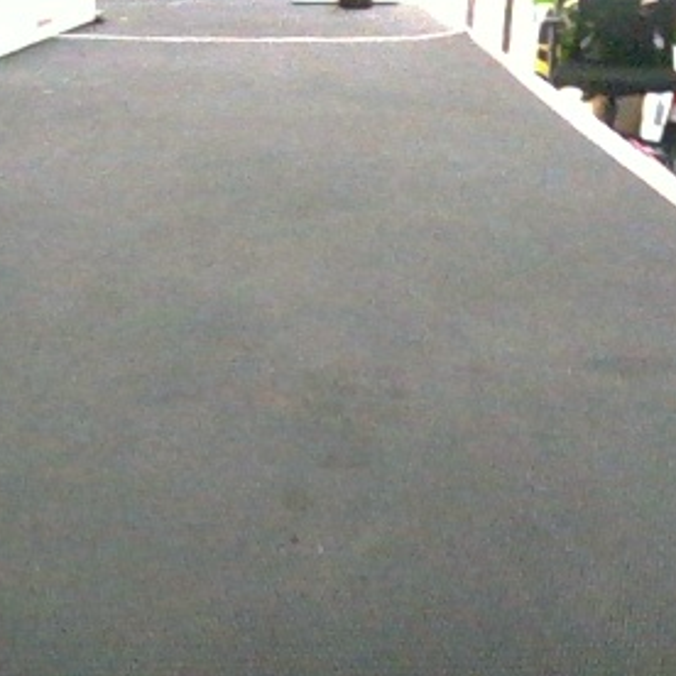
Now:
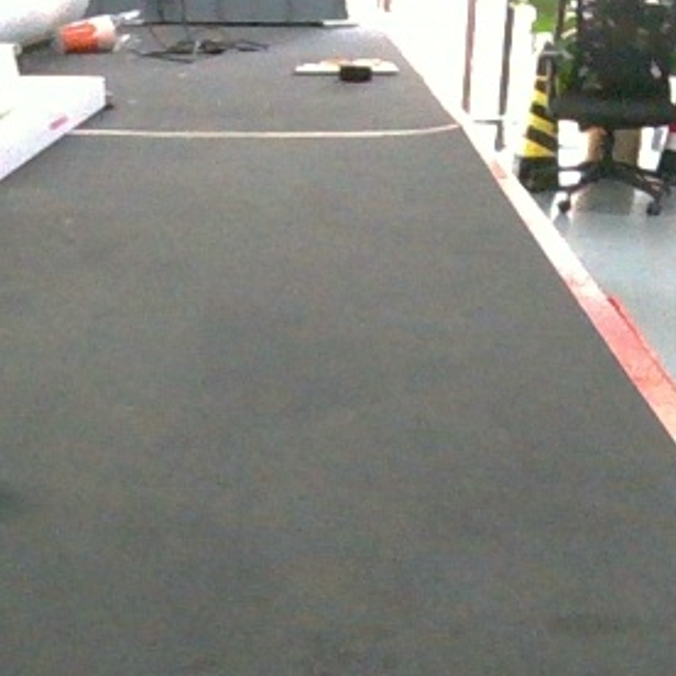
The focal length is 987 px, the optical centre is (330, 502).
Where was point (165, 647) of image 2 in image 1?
[134, 383]
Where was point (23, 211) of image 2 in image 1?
[1, 86]
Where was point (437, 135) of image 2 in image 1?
[441, 39]
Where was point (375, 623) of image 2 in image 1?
[382, 366]
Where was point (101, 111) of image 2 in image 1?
[90, 23]
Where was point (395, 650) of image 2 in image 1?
[406, 386]
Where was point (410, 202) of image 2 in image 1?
[413, 80]
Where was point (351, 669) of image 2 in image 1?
[354, 401]
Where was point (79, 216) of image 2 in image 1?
[61, 88]
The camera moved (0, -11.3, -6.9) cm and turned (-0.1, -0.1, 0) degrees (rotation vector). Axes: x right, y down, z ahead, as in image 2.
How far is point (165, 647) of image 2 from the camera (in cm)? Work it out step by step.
In image 1: (134, 383)
Lens distortion: small
Without the rotation = (134, 383) rotated by (0.1, 0.1, 0) degrees = (136, 381)
Parallax in y = 381 - 647 = -266 px
Pixels from centre = 381 - 502 = -121 px
Depth = (focal length × move down - pixels from centre × move ahead) / parallax = (987 × (-11.3) - (-121) × (-6.9)) / (-266) = (-11153.1 - 834.9) / (-266) = -11988 / (-266) = 45.1 cm
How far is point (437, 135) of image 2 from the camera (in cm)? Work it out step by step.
In image 1: (441, 39)
Lens distortion: small
Without the rotation = (441, 39) rotated by (0.1, 0.1, 0) degrees = (443, 37)
Parallax in y = 37 - 135 = -98 px
Pixels from centre = 37 - 502 = -465 px
Depth = (focal length × move down - pixels from centre × move ahead) / parallax = (987 × (-11.3) - (-465) × (-6.9)) / (-98) = (-11153.1 - 3208.5) / (-98) = -14361.6 / (-98) = 146.5 cm
